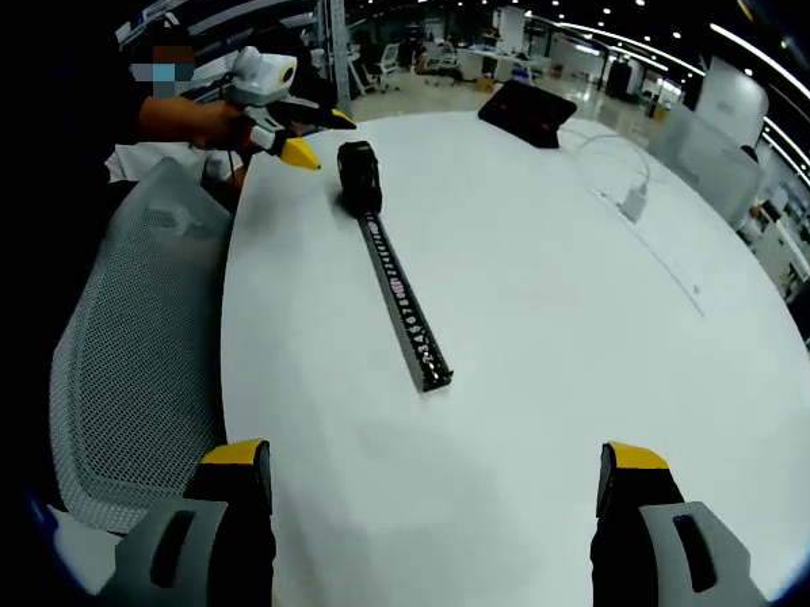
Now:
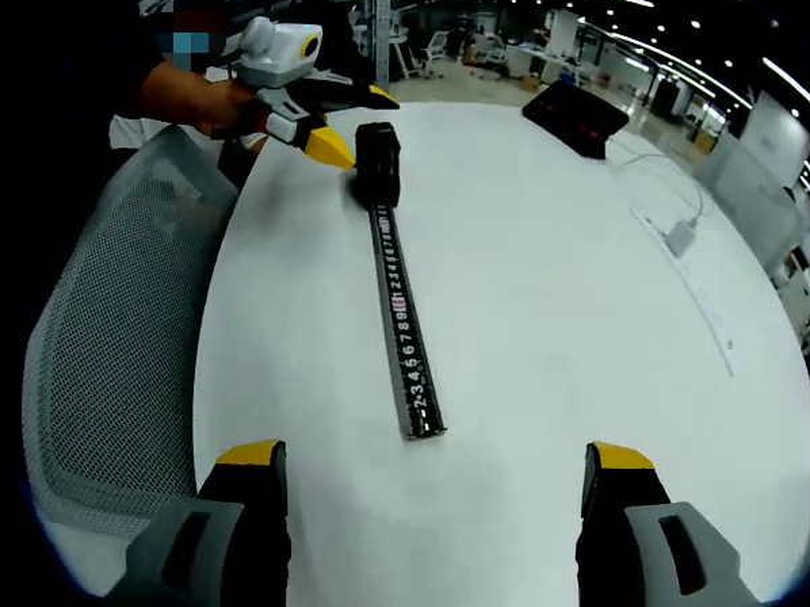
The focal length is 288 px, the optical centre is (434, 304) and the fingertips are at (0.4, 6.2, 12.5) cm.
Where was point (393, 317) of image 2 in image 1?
[396, 302]
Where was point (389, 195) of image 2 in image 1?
[373, 203]
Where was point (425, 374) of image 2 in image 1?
[434, 347]
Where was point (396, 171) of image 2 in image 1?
[377, 183]
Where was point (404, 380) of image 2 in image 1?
[417, 355]
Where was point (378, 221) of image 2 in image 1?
[367, 225]
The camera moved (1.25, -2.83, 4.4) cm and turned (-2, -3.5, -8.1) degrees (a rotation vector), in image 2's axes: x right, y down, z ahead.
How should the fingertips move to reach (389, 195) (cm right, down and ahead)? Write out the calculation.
In image 1: (373, 203)
Lens distortion: small
With the camera's turn undone = (373, 203) rotated by (2, 3.5, 8.1) degrees = (406, 186)
Shift in x = 406 - 389 = 17 px
Pixels from centre = 406 - 434 = -28 px
Depth = (focal length * move right - pixels from centre * move ahead) / shift = (288 * 1.25 - (-28) * 4.4) / 17 = (360 - (-123.2)) / 17 = 483.2 / 17 = 28.4 cm
Right of the camera: about -4.7 cm
Down from the camera: about -11.4 cm
From the fingertips = (right, down, depth) - fingertips = (-4.7, -11.4, 28.4) - (0.4, 6.2, 12.5) = (-5.1, -17.6, 15.9) cm
Between the fingers? no
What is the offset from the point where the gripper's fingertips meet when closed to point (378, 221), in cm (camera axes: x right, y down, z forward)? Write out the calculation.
In image 1: (367, 225)
Lens distortion: small
With the camera's turn undone = (367, 225) rotated by (2, 3.5, 8.1) degrees = (397, 208)
Shift in x = 397 - 378 = 19 px
Pixels from centre = 397 - 434 = -37 px
Depth = (focal length * move right - pixels from centre * move ahead) / shift = (288 * 1.25 - (-37) * 4.4) / 19 = (360 - (-162.8)) / 19 = 522.8 / 19 = 27.5 cm
Right of the camera: about -5.6 cm
Down from the camera: about -8.3 cm
From the fingertips = (right, down, depth) - fingertips = (-5.6, -8.3, 27.5) - (0.4, 6.2, 12.5) = (-6.0, -14.5, 15.0) cm
Between the fingers? no
